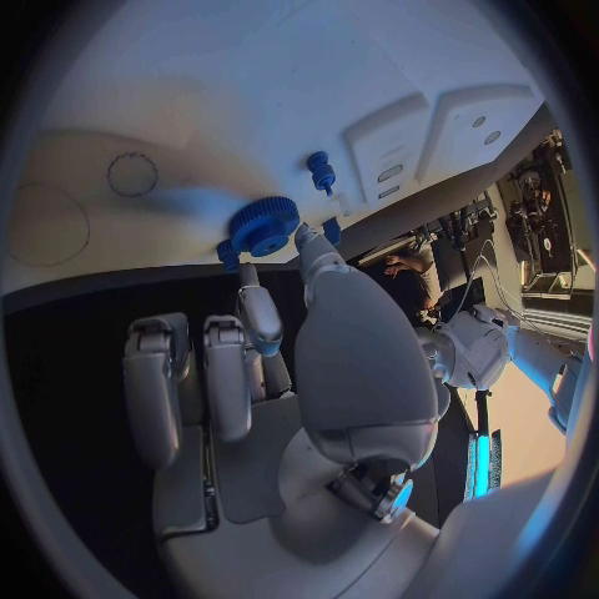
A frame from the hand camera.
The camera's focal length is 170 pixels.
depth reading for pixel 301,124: 6.3 cm
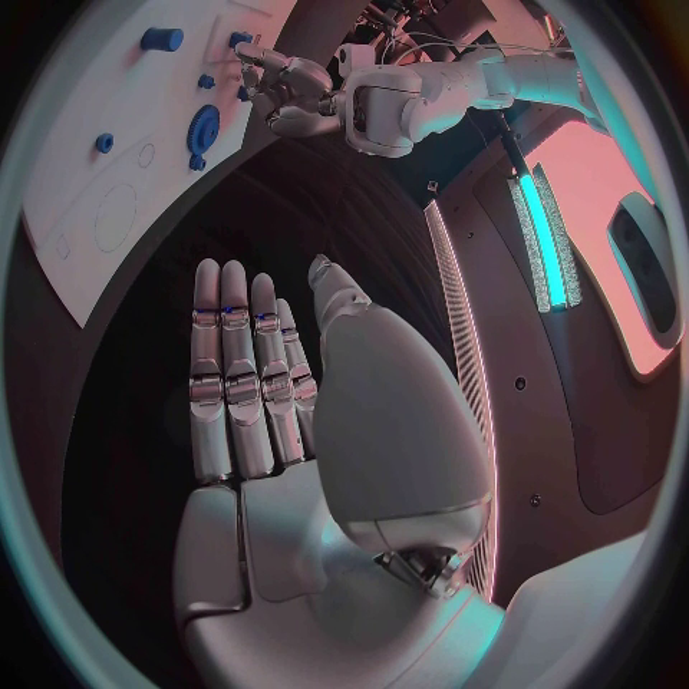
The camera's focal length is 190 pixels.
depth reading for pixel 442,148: 214.4 cm
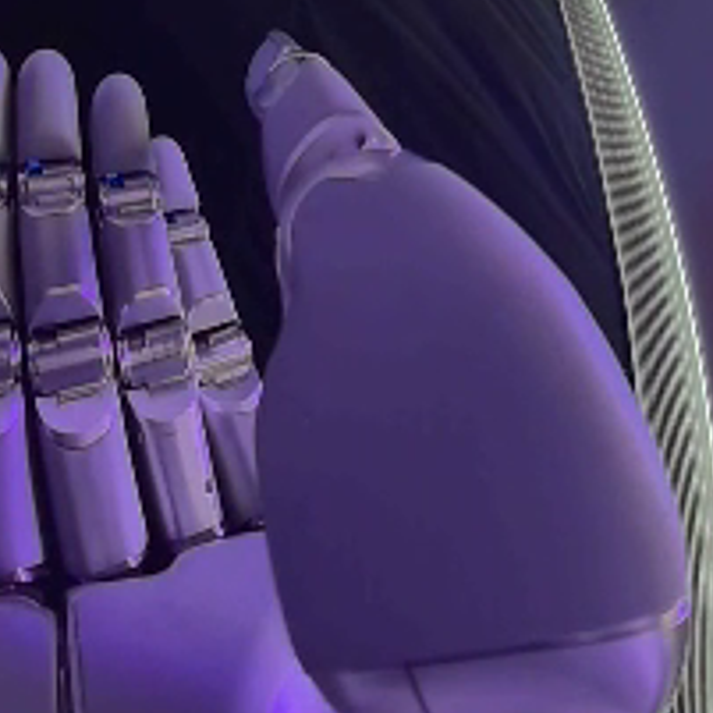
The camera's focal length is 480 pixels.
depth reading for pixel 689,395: 122.2 cm
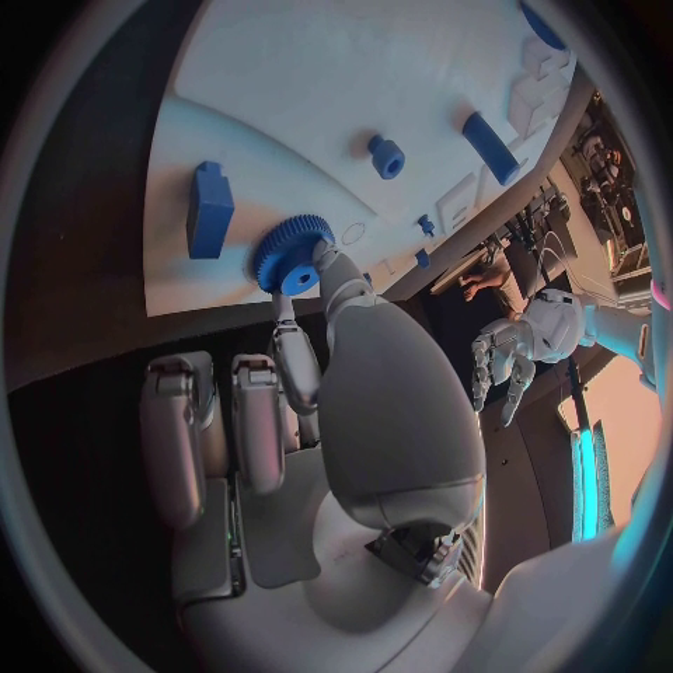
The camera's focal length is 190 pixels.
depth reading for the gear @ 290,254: 11.3 cm
